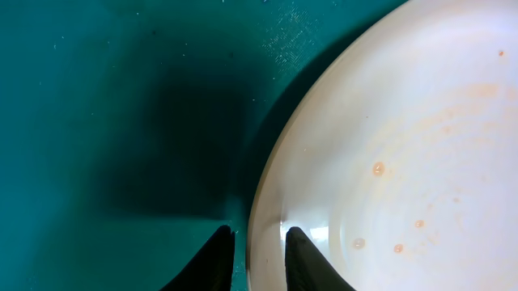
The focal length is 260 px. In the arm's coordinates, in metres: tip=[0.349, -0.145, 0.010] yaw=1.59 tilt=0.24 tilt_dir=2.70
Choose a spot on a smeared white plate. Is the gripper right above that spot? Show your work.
Smeared white plate: at (405, 145)
Where the gripper would land: (255, 225)
Gap right in the image ≈ 0.063 m
Gap up in the image ≈ 0.031 m
Image right, in the arm's axes = (cos(yaw), sin(yaw)) = (cos(1.59), sin(1.59)) = (-0.019, 1.000)
Image up, in the arm's axes = (-sin(yaw), cos(yaw)) = (-1.000, -0.019)
Move = gap right · image right + gap up · image up = 0.063 · (-0.019, 1.000) + 0.031 · (-1.000, -0.019) = (-0.032, 0.062) m
Target = tip + move = (0.349, -0.145) + (-0.032, 0.062) = (0.317, -0.083) m
Distance to move = √((-0.032)² + 0.062²) = 0.070 m
Lined up (within 0.02 m)? 0.070 ≥ 0.02, so no
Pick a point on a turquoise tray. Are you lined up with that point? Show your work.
Turquoise tray: at (96, 121)
Where the gripper would land: (255, 225)
Gap right in the image ≈ -0.056 m
Gap up in the image ≈ 0.041 m
Image right, in the arm's axes = (cos(yaw), sin(yaw)) = (cos(1.59), sin(1.59)) = (-0.019, 1.000)
Image up, in the arm's axes = (-sin(yaw), cos(yaw)) = (-1.000, -0.019)
Move = gap right · image right + gap up · image up = -0.056 · (-0.019, 1.000) + 0.041 · (-1.000, -0.019) = (-0.040, -0.057) m
Target = tip + move = (0.349, -0.145) + (-0.040, -0.057) = (0.309, -0.202) m
Distance to move = √((-0.040)² + (-0.057)²) = 0.070 m
Lined up (within 0.02 m)? 0.070 ≥ 0.02, so no
